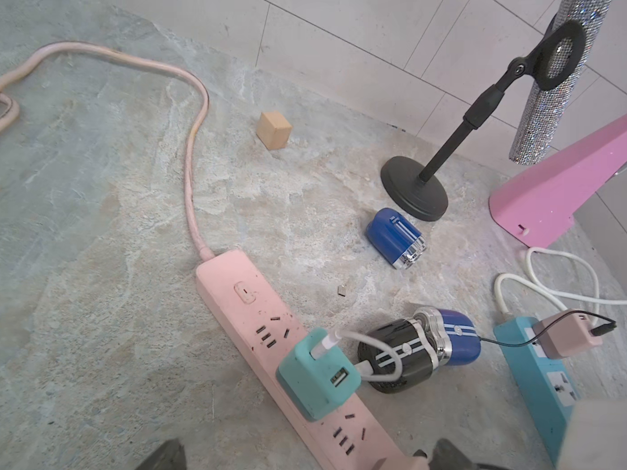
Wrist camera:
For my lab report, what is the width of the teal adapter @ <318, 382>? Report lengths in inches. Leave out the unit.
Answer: 2
